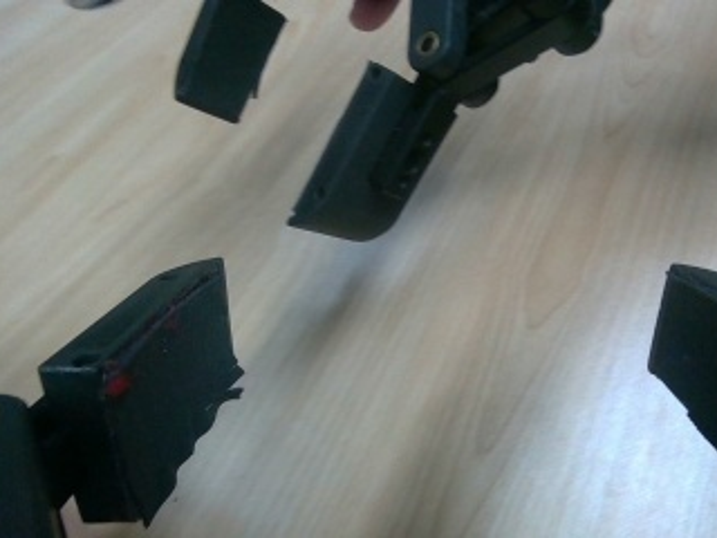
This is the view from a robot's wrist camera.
Camera distance of the spot at pixel <48, 274>, in cm? A rough figure will do.
25

What's the z-distance of the spot at pixel <489, 249> from the camera, in cm? A rough figure will do.
23

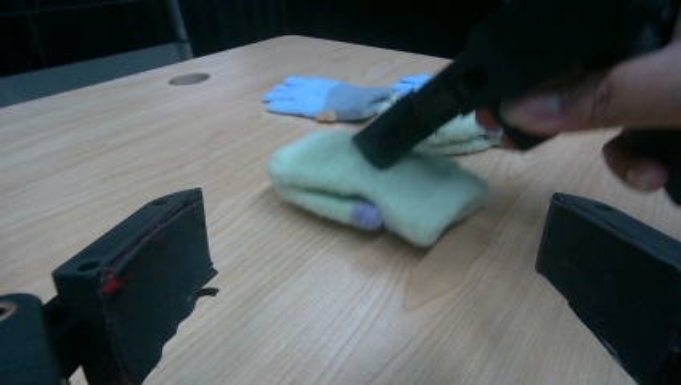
Camera distance of the spot at pixel <143, 345>, in cm? A rough figure will do.
7

What's the z-distance of the spot at pixel <273, 148> from the camera, in cm? A rough figure will do.
28

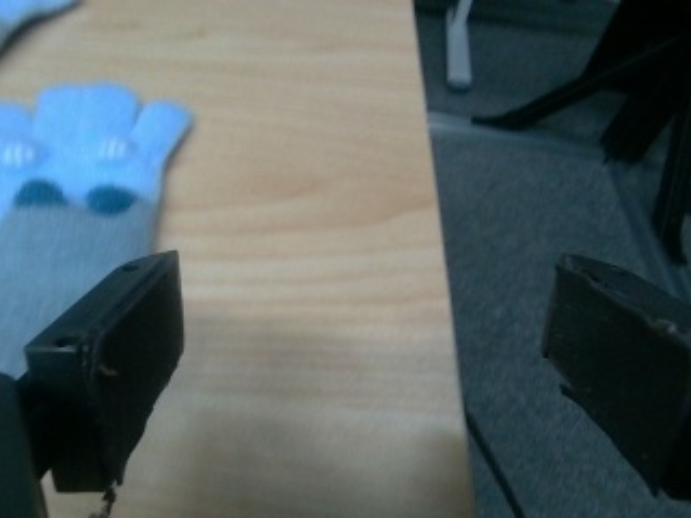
Camera distance of the spot at pixel <515, 91>, in cm? A rough figure will do.
152

What's the z-distance of the spot at pixel <31, 298> from the camera, in cm? A rough figure will do.
11

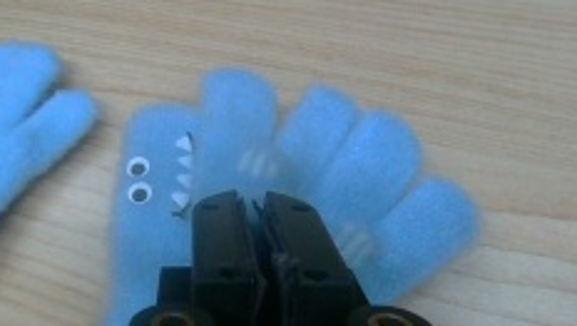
Camera distance of the spot at pixel <110, 284>, in cm? A rough figure will do.
14

What's the z-distance of the spot at pixel <476, 33> from the camera, in cm? A rough figure will do.
20

